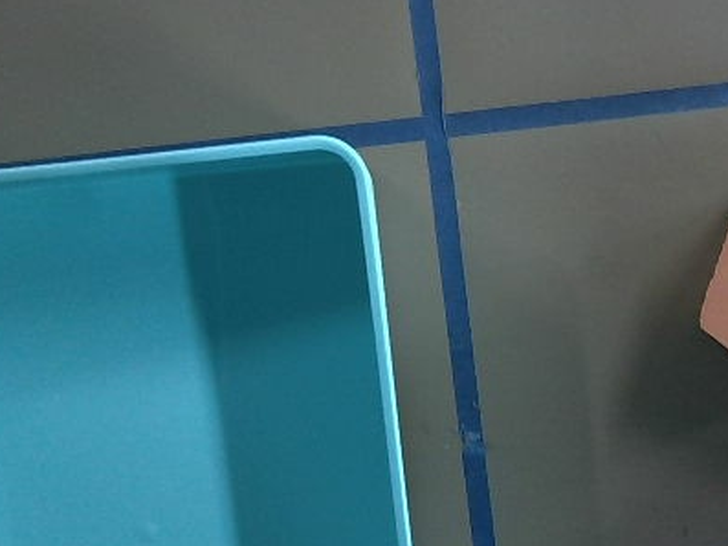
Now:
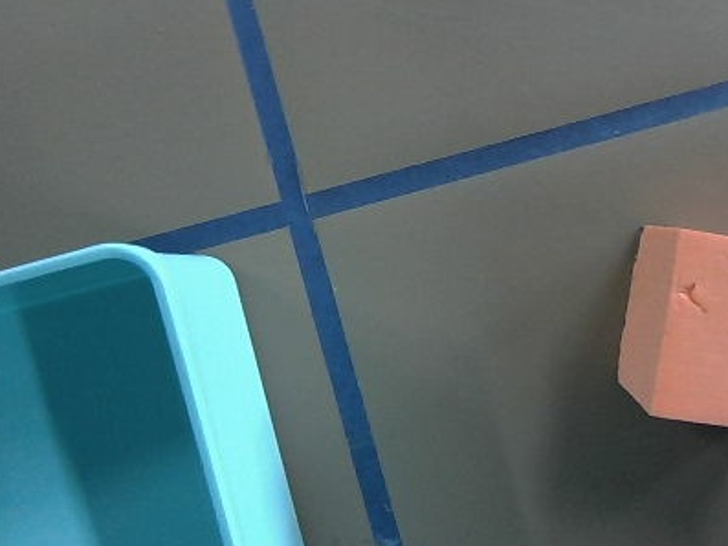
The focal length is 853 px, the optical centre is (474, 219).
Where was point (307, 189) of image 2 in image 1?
[447, 109]
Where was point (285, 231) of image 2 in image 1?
[421, 144]
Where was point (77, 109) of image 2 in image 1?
[250, 3]
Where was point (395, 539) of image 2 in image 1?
[477, 433]
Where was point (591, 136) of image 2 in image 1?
[713, 101]
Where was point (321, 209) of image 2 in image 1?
[457, 130]
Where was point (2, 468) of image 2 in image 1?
[140, 318]
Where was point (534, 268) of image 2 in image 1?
[640, 213]
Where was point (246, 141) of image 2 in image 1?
[400, 58]
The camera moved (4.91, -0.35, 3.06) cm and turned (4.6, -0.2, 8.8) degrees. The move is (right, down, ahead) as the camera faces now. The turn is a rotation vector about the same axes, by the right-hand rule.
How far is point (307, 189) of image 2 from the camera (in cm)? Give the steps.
Same point in image 1: (447, 109)
Lens distortion: small
Without the rotation = (447, 109) rotated by (-4.6, 0.2, -8.8) degrees = (439, 183)
Parallax in x = 439 - 307 = 132 px
Pixels from centre = 439 - 474 = -35 px
Depth = (focal length * move right - pixels from centre * move ahead) / parallax = (853 * 4.91 - (-35) * 3.06) / 132 = (4188.23 - (-107.1)) / 132 = 4295.33 / 132 = 32.5 cm
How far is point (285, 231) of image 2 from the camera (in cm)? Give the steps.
Same point in image 1: (421, 144)
Lens distortion: small
Without the rotation = (421, 144) rotated by (-4.6, 0.2, -8.8) degrees = (419, 221)
Parallax in x = 419 - 285 = 134 px
Pixels from centre = 419 - 474 = -55 px
Depth = (focal length * move right - pixels from centre * move ahead) / parallax = (853 * 4.91 - (-55) * 3.06) / 134 = (4188.23 - (-168.3)) / 134 = 4356.53 / 134 = 32.5 cm
